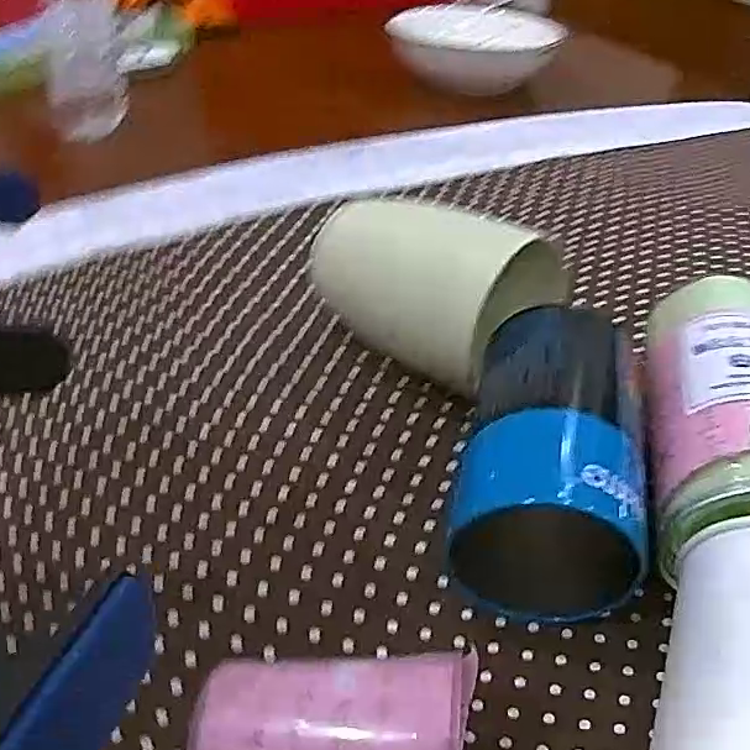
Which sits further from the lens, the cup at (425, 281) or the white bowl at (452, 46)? the white bowl
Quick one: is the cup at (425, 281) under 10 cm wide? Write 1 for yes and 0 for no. 1
